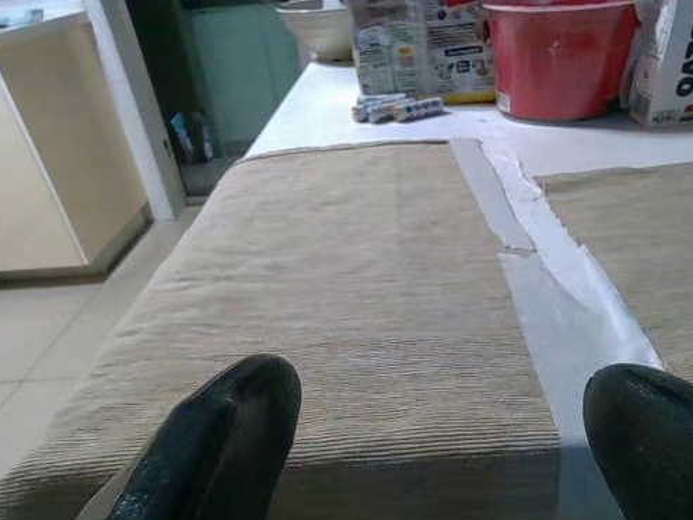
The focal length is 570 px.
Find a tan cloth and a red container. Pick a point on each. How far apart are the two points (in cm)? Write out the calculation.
Tan cloth: at (347, 262), depth: about 28.3 cm
Red container: at (563, 52), depth: about 41.9 cm
Offset in the image plane: about 22.9 cm
Depth offset = 41.9 - 28.3 = 13.6 cm
Straight-line distance = sqrt(offset in the image plane^2 + depth offset^2) = sqrt(22.9^2 + 13.6^2) = 26.6 cm
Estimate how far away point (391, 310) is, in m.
0.24
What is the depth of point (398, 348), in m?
0.22
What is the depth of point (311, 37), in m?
0.71
